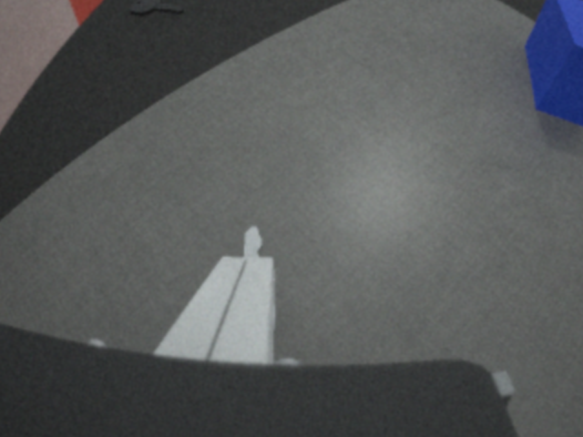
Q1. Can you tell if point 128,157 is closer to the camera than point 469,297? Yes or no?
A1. No

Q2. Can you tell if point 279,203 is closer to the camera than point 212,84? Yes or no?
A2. Yes

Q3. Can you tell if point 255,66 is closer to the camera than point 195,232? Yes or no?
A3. No

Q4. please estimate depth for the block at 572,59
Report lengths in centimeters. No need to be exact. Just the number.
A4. 15

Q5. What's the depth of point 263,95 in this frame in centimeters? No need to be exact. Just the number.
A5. 20

